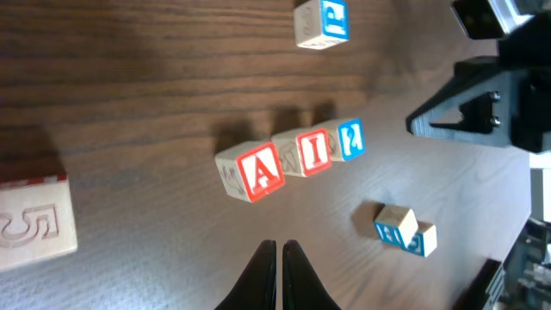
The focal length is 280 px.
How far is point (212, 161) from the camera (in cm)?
18.8
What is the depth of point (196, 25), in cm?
17.8
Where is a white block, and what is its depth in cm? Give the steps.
Position in the image: (322, 14)
Edge pixels: (294, 26), (348, 23)
Apparent size = sqrt((348 - 294)^2 + (26 - 23)^2) = 54 px
Real size: about 4.3 cm
Depth = focal length * real size / apparent size = 280 * 4.3 / 54 = 22.3 cm
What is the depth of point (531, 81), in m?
0.21
